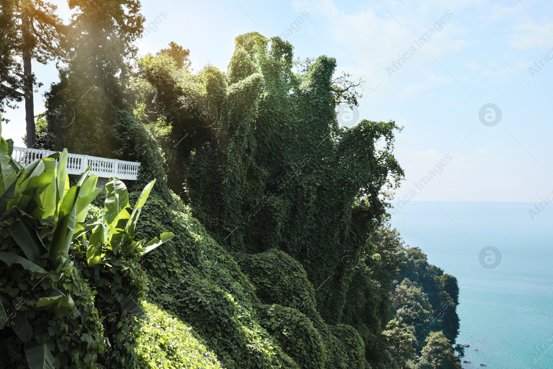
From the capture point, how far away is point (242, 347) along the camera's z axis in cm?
701

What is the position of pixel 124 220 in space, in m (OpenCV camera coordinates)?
(-1.64, 0.39, 3.83)

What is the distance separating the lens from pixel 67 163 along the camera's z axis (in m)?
7.99

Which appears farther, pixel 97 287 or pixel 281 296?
pixel 281 296

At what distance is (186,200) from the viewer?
13.1 metres

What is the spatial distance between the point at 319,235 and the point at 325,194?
5.47 ft

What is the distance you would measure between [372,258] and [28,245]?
2077 cm

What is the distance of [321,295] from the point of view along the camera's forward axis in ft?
46.6

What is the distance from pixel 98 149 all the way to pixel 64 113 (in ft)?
6.80

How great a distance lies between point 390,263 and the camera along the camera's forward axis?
2300 cm

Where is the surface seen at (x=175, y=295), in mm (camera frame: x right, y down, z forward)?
(-1971, 2174, 6949)

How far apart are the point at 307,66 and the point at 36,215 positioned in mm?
18119

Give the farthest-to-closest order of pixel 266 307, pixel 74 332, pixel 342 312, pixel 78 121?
pixel 342 312 > pixel 78 121 > pixel 266 307 > pixel 74 332

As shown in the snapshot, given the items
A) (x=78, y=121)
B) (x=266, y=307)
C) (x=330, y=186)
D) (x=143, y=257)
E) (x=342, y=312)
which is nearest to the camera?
(x=143, y=257)

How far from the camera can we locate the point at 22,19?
12187 mm

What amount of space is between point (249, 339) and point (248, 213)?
20.5 ft

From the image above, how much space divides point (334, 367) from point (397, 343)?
11885 mm

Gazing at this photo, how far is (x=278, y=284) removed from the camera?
10.6 metres

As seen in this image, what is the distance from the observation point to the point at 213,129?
13.0 metres

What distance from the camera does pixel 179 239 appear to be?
26.8 ft

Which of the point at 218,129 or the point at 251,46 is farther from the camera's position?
the point at 251,46

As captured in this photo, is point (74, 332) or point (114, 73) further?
point (114, 73)

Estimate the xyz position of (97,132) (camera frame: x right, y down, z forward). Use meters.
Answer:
(-5.34, -1.57, 10.62)
